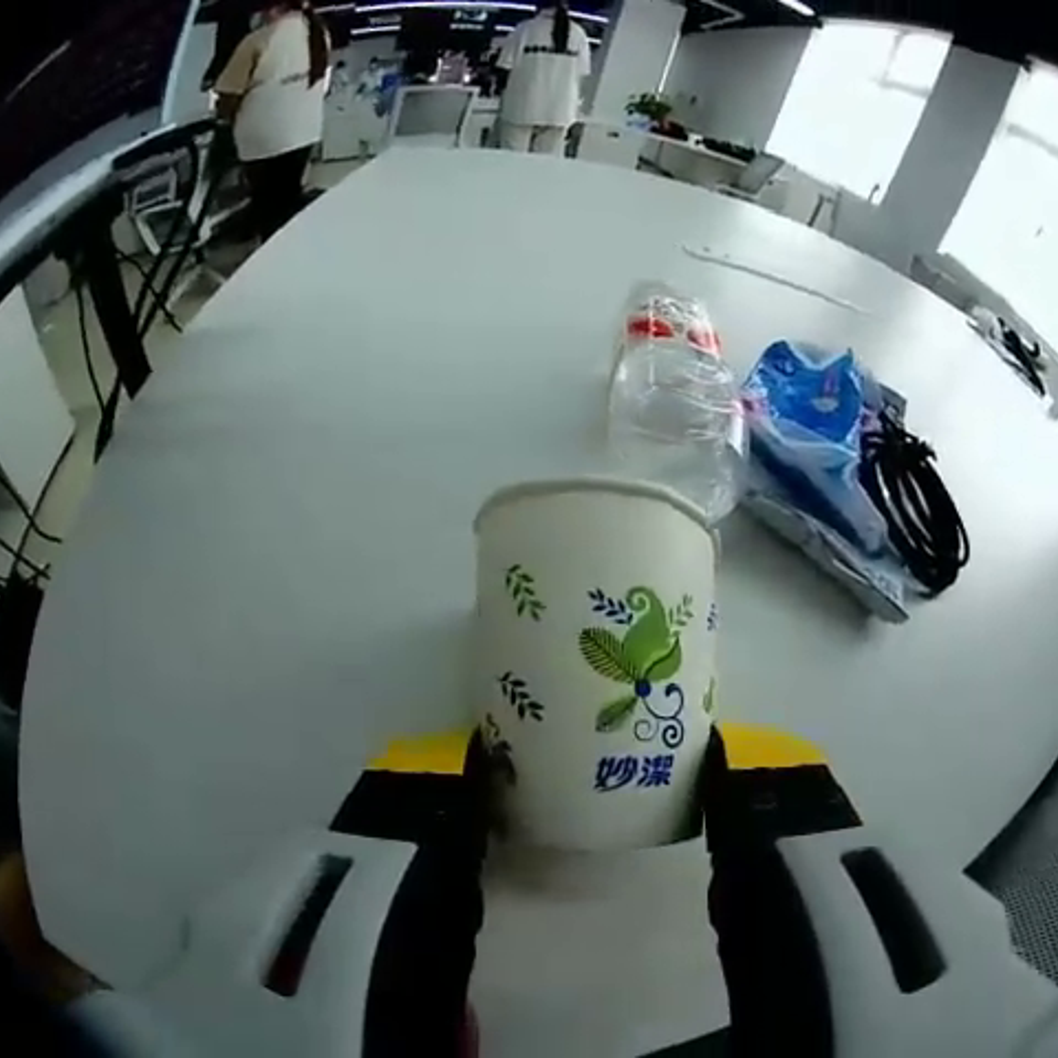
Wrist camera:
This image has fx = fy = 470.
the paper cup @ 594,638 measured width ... 5 cm.
